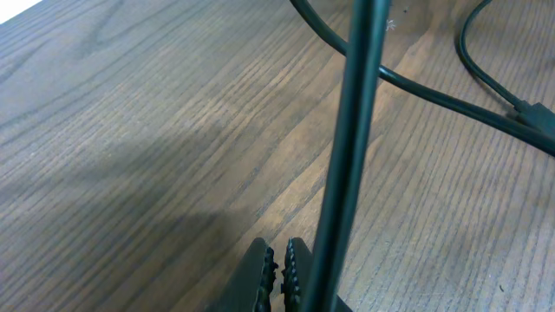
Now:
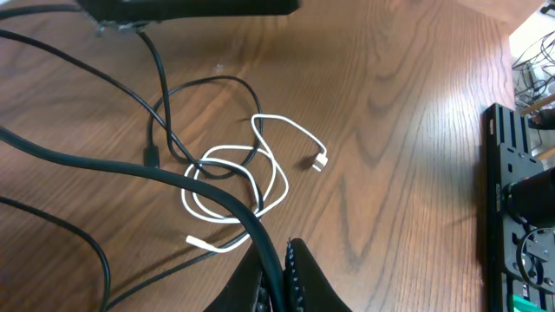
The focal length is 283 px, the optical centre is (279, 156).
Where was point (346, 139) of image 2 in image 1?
out of view
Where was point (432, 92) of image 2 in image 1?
out of view
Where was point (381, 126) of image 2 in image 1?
out of view
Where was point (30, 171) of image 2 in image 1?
[86, 190]
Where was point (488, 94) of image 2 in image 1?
out of view
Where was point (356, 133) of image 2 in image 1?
out of view
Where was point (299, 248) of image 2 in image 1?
on the gripper
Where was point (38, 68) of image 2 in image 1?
[126, 33]
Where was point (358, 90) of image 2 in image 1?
out of view
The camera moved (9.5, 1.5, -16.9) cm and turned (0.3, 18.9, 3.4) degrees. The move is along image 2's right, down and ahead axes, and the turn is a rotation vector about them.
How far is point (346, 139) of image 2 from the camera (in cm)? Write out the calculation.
Same point in image 1: out of view, so can't triangulate
Depth ~ 39.9 cm
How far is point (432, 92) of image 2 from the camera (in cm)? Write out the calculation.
Same point in image 1: out of view, so can't triangulate
Depth ~ 49.4 cm
